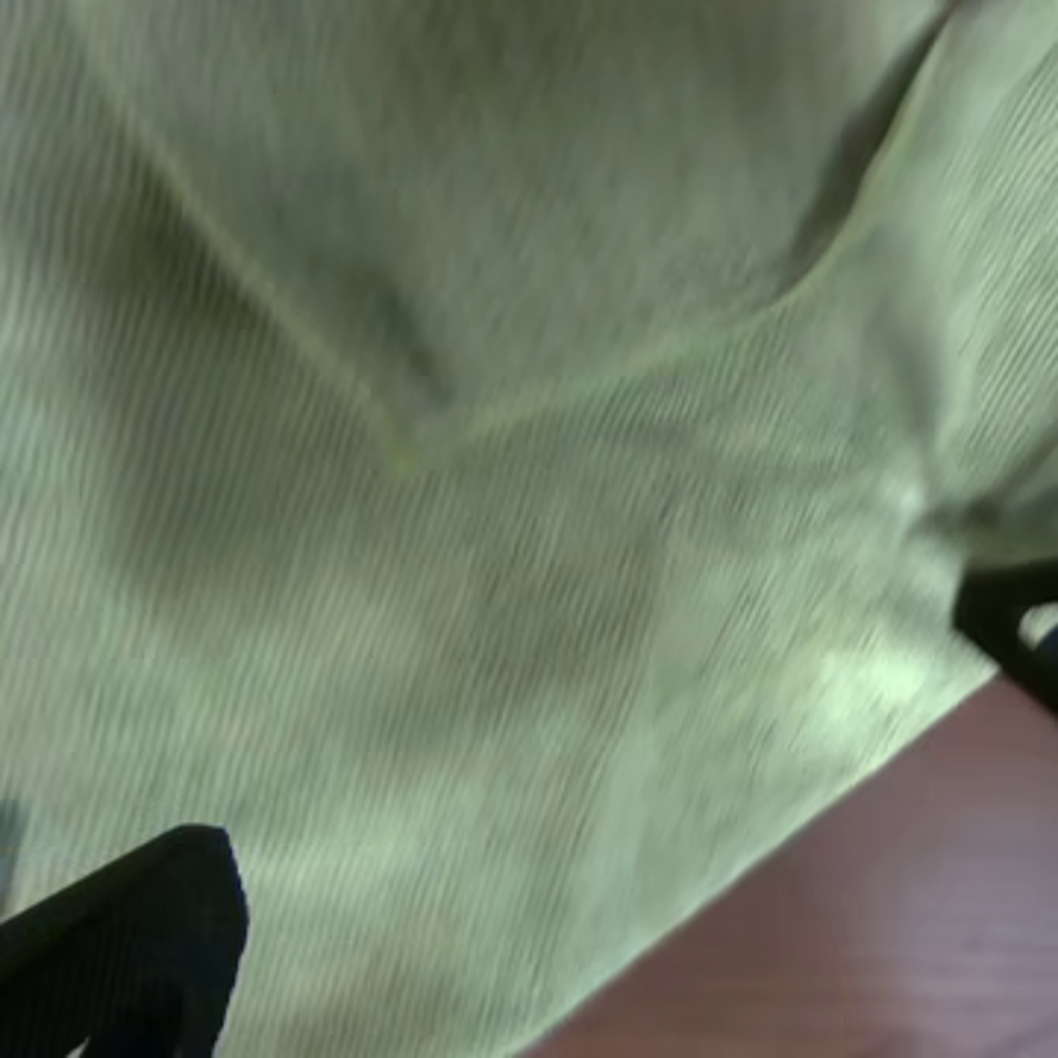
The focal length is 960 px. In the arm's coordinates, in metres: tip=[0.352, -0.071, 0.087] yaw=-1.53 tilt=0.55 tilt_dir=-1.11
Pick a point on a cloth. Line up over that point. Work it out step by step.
Cloth: at (448, 377)
Spot straight below the gripper: (399, 598)
Offset right in the picture ≈ 0.012 m
Offset up in the picture ≈ 0.042 m
Picture right, in the arm's axes = (cos(yaw), sin(yaw)) = (cos(-1.53), sin(-1.53)) = (0.041, -0.999)
Picture up, in the arm's axes = (-sin(yaw), cos(yaw)) = (0.999, 0.041)
Move = offset right × picture right + offset up × picture up = 0.012 × (0.041, -0.999) + 0.042 × (0.999, 0.041) = (0.042, -0.010) m
Target = tip + move = (0.352, -0.071) + (0.042, -0.010) = (0.394, -0.081) m
Distance to move = √(0.042² + (-0.010)²) = 0.043 m
Lined up before moving (within 0.02 m)? 0.043 ≥ 0.02, so no
